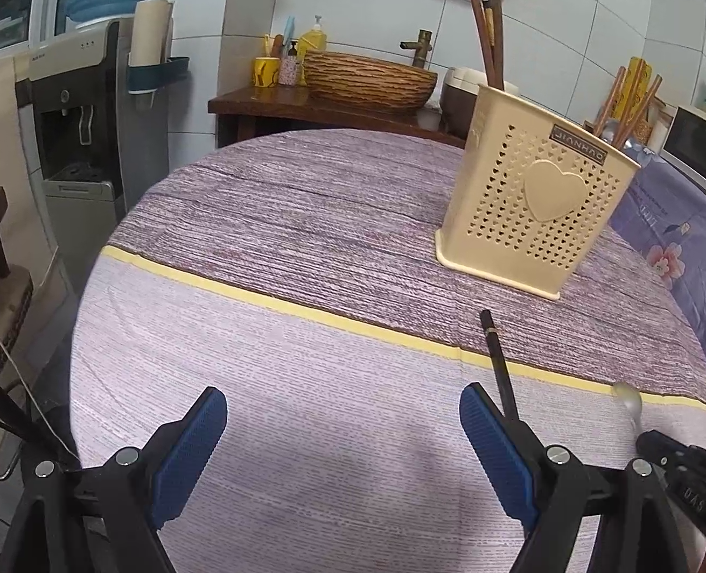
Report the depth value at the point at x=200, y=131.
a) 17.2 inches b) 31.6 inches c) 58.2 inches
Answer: b
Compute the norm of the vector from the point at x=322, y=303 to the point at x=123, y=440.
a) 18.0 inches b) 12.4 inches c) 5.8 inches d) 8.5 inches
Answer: c
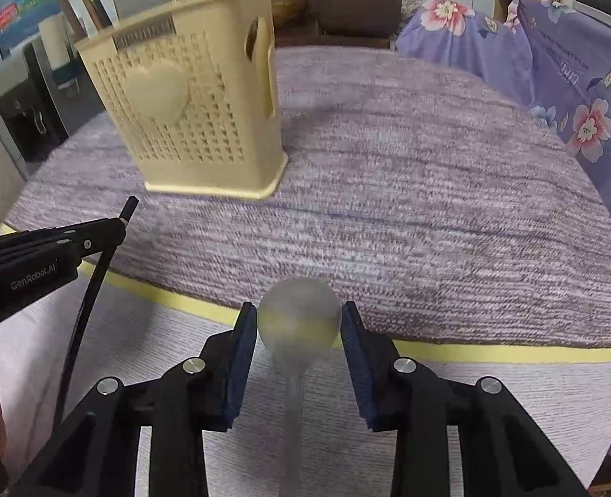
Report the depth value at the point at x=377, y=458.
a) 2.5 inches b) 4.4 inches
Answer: b
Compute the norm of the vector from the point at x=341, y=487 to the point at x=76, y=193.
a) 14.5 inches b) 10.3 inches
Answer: a
